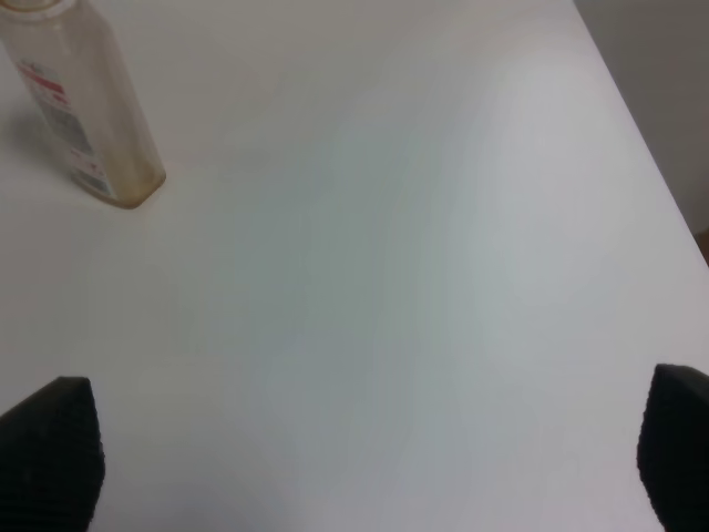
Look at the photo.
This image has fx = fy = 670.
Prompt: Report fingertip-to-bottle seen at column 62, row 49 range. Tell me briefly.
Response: 290 millimeters.

